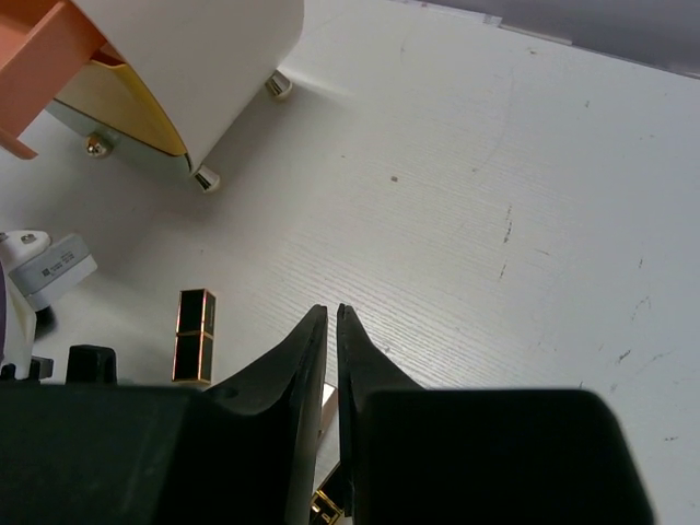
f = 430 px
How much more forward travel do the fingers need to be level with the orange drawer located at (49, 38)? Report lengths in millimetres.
148 mm

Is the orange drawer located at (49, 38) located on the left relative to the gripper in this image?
yep

